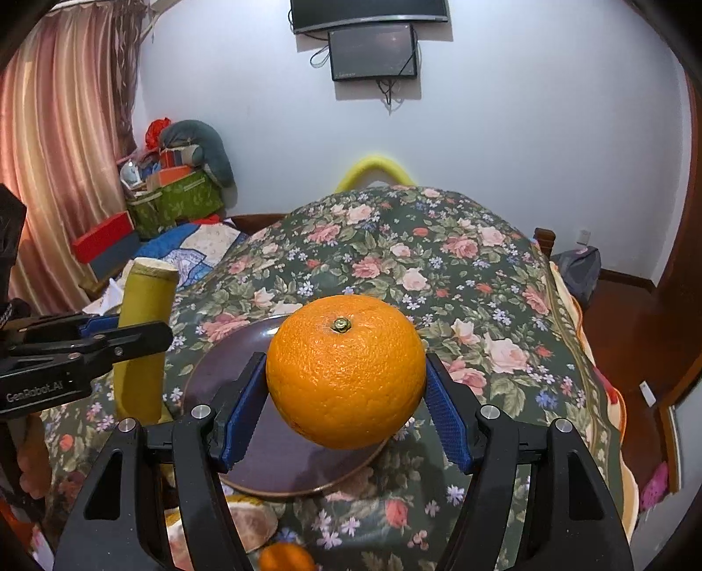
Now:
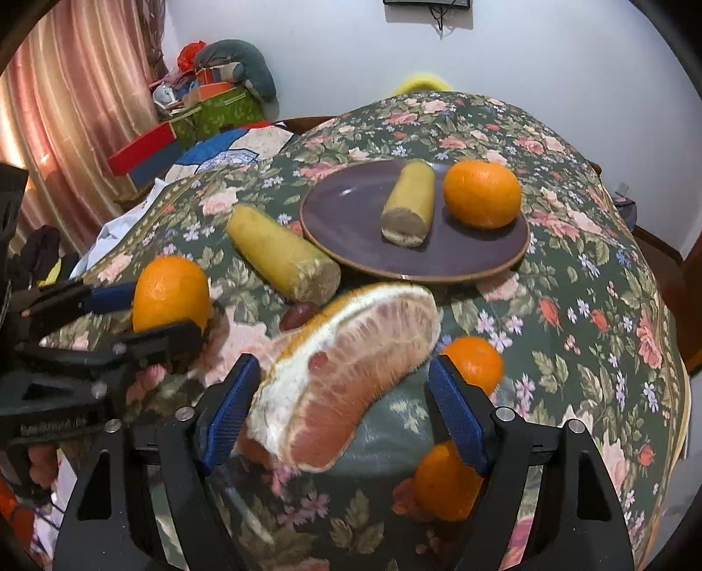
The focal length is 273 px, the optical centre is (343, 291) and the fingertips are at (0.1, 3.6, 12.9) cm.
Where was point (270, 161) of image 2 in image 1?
[178, 314]
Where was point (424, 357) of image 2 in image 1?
[257, 544]
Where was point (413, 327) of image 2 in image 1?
[244, 527]
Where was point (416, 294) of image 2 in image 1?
[244, 507]
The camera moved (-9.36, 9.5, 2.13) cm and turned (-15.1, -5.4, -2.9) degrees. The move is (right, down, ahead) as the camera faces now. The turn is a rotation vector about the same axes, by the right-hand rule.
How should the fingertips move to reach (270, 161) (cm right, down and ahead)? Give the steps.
In image 1: (178, 314)
Lens distortion: too large to triangulate
Depth by eye ≈ 29.3 cm
Right of the camera ≈ -8.7 cm
Down from the camera ≈ -15.7 cm
From the fingertips = (right, down, depth) − fingertips = (-8.7, -15.7, 29.3) − (0.1, 3.6, 12.9) = (-8.8, -19.3, 16.4) cm
Between the fingers? no
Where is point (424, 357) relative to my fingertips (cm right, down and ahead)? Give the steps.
In image 1: (257, 544)
Lens distortion: too large to triangulate
Depth by eye ≈ 13.8 cm
Right of the camera ≈ 4.3 cm
Down from the camera ≈ 3.5 cm
From the fingertips = (right, down, depth) − fingertips = (4.3, 3.5, 13.8) − (0.1, 3.6, 12.9) = (4.2, -0.1, 0.9) cm
Between the fingers? maybe
